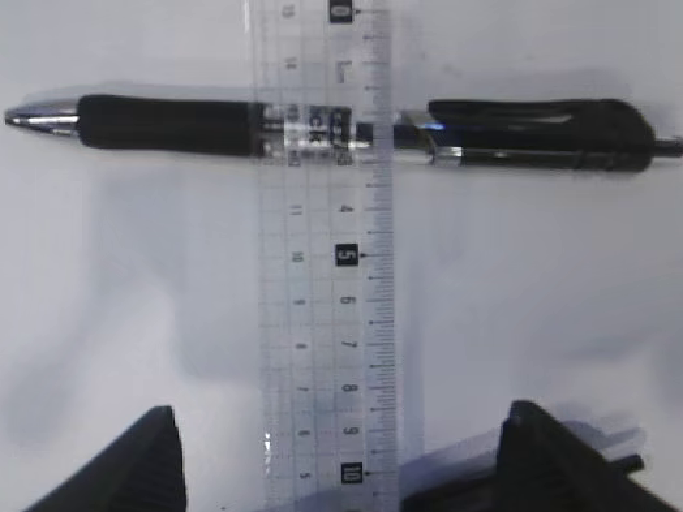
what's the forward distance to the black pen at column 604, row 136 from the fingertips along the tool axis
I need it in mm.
41
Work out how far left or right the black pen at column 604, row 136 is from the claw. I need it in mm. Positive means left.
-59
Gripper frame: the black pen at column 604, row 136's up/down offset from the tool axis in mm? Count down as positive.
-45
